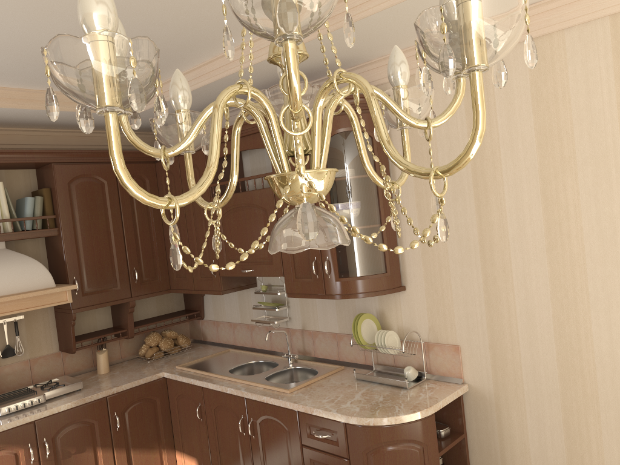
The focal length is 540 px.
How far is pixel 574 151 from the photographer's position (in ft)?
7.18

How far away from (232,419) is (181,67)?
1954 mm

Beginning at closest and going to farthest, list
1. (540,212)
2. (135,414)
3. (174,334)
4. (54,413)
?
1. (540,212)
2. (54,413)
3. (135,414)
4. (174,334)

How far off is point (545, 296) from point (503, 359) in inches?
14.7

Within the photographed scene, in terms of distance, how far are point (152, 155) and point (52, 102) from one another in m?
0.20

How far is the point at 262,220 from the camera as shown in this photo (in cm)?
311

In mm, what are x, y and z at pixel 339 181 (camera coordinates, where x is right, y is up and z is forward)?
(153, 257, 2734)

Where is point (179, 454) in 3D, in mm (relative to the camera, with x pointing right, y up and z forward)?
(-839, -1427, 3452)

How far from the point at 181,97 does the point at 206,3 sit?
4.85 feet

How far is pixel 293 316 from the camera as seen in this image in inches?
136

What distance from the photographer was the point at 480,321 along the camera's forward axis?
2.55 metres

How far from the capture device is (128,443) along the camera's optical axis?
327 cm

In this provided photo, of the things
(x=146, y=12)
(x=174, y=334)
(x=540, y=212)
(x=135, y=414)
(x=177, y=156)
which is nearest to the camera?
(x=146, y=12)

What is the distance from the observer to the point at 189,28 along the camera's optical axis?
91.3 inches

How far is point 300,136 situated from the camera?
0.61 m

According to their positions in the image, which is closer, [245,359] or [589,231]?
[589,231]

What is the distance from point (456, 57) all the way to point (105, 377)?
3.54m

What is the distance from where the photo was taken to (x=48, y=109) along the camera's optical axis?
0.44 metres

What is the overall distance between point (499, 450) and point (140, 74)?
2.62 m

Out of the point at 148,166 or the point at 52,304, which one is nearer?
the point at 52,304

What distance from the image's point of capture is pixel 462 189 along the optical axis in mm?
2548

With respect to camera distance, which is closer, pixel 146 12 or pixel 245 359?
pixel 146 12

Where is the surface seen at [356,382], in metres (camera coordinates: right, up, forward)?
(0.25, -0.79, 2.83)
